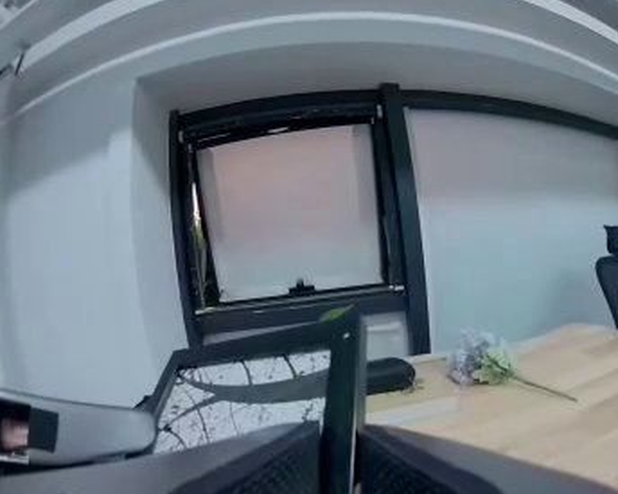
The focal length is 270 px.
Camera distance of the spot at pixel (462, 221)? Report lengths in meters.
1.112 meters
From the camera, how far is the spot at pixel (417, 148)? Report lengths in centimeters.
114.0 centimeters
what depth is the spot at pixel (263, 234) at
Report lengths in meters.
1.217 meters
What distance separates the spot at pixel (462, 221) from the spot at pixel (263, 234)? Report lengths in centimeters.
89.4 centimeters
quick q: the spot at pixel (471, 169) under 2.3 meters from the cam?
Yes
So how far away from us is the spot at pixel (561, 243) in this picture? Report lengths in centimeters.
107.5 centimeters
